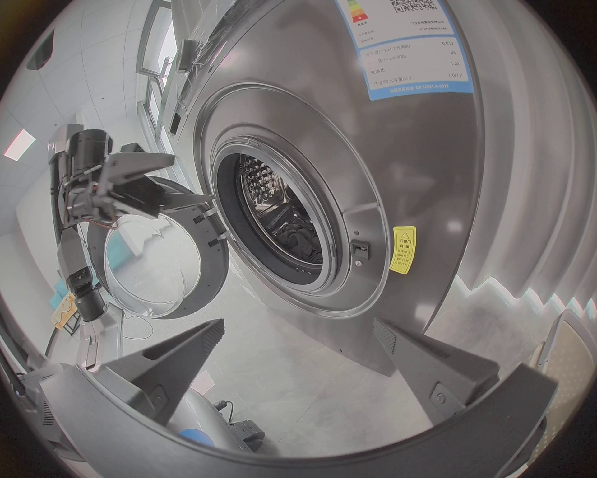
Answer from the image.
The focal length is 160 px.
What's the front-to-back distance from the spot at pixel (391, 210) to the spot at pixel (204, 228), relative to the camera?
0.274 meters

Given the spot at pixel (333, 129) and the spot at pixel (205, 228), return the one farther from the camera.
The spot at pixel (205, 228)

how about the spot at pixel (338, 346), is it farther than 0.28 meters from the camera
Yes

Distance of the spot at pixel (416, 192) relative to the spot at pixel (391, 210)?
0.026 meters

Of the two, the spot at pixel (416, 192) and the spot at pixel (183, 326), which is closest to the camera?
The spot at pixel (416, 192)

